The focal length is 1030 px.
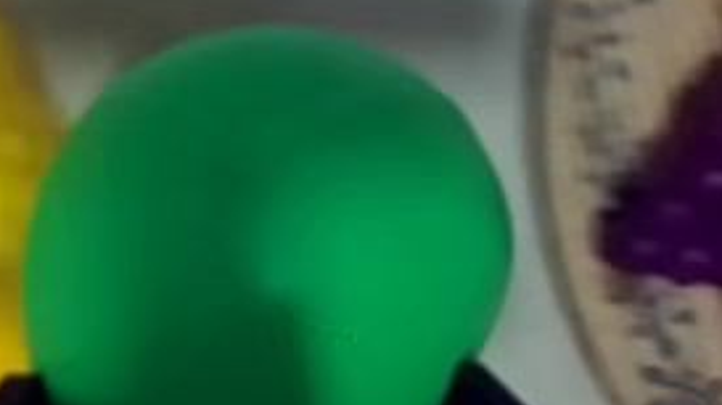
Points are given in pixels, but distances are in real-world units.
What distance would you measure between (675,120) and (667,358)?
0.248 feet

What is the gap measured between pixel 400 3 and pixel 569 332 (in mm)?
121

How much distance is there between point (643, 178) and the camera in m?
0.305

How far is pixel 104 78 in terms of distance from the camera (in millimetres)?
351

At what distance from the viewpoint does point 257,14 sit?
0.339 m

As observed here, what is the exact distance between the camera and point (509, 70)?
32.7 centimetres

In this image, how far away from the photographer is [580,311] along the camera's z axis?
0.318m

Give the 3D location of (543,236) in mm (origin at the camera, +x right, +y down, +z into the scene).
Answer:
(59, 11, 330)

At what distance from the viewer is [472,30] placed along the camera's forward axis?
0.327m

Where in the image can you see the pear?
(268,263)

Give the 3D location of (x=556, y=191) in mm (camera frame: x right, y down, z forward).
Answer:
(61, -3, 315)

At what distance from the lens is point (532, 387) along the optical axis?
1.109 feet

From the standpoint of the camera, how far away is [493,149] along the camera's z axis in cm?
33.0
